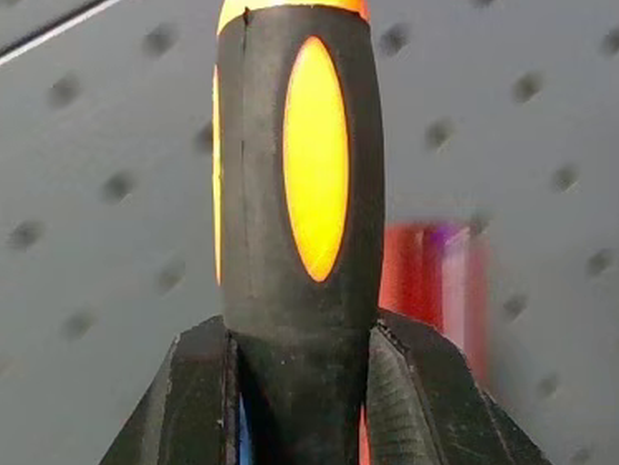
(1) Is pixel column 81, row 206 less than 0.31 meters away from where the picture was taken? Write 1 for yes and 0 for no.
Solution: 1
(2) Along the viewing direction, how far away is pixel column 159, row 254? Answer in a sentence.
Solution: I'd estimate 0.168 meters.
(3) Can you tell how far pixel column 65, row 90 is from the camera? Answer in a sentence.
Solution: That's 0.161 meters.
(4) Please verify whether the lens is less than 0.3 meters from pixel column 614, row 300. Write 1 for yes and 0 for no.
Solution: 1
